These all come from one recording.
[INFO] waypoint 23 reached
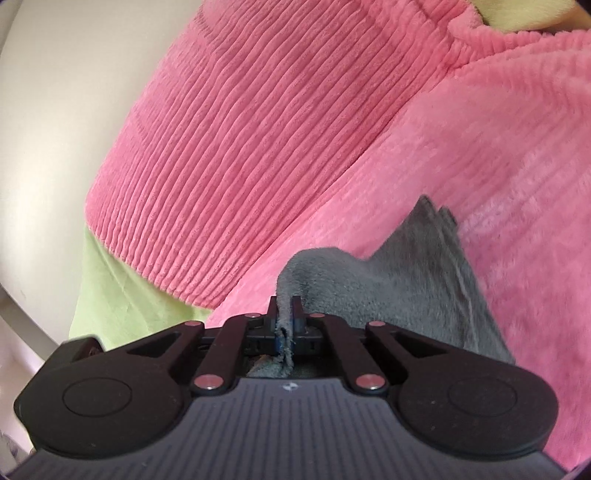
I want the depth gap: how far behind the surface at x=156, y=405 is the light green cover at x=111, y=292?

About 617 millimeters.

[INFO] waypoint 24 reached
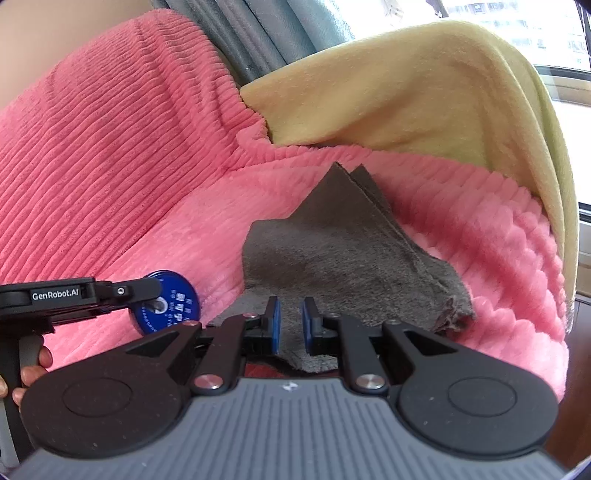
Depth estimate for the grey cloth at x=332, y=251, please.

About 204 millimeters.

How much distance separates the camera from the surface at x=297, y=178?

About 322 millimeters.

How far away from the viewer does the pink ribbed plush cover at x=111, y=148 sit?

About 397 millimeters.

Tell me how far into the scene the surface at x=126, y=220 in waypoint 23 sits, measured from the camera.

About 511 millimeters.

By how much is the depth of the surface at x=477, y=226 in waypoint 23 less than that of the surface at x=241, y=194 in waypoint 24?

276 millimeters.

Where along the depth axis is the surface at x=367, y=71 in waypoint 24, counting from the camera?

About 264 millimeters.

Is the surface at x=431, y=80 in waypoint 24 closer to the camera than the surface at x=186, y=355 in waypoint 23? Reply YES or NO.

NO.

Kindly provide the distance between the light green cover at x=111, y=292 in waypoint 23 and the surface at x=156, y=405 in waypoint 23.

About 796 millimeters.

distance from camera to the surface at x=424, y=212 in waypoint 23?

About 173 millimeters.

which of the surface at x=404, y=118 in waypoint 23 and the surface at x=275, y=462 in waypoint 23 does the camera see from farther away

The surface at x=404, y=118 in waypoint 23.

